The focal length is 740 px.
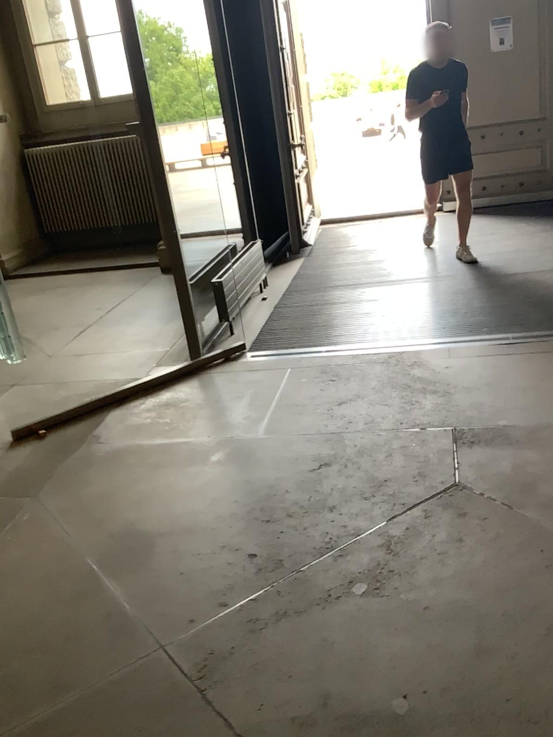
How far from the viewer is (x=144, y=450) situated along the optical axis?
350 cm

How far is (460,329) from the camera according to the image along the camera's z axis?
4434 millimetres

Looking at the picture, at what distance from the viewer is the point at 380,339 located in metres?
4.46

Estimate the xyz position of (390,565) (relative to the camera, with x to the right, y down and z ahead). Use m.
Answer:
(0.38, 0.65, 2.43)

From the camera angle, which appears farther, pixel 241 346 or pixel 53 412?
pixel 241 346

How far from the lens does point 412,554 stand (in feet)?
8.10

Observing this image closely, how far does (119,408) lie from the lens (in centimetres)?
401

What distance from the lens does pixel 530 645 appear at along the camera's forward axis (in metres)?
2.01

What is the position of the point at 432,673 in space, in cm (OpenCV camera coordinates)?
(42, 81, 197)

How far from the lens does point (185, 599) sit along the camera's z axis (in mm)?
2414

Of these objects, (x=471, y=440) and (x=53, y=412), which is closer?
(x=471, y=440)

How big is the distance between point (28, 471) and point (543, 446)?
2.28m

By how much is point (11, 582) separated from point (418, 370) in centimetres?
224

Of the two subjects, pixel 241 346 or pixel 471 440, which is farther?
pixel 241 346

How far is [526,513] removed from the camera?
259 centimetres

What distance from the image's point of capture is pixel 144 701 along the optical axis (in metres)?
2.03

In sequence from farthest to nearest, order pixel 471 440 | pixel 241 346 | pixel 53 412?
pixel 241 346
pixel 53 412
pixel 471 440

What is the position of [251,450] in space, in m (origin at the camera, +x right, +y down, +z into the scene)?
(-0.11, 0.37, 3.34)

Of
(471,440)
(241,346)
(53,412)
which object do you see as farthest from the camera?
(241,346)

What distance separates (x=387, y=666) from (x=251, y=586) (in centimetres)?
58

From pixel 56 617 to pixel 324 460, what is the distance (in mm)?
1239

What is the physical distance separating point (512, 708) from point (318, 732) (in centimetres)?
49

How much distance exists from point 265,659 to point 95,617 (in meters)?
0.62
